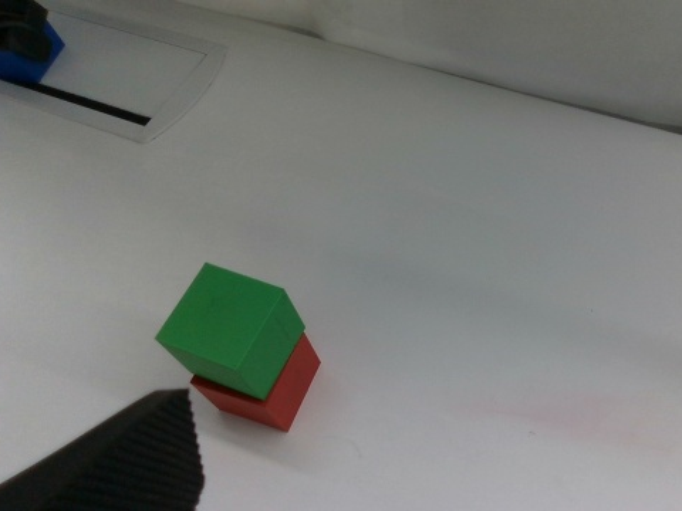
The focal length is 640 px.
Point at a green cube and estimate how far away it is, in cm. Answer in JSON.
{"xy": [235, 327], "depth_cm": 33.4}
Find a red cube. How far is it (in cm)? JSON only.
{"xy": [272, 412], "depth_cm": 38.2}
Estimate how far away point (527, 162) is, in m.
0.519
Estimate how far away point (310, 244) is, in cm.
48.7
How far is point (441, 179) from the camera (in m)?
0.515
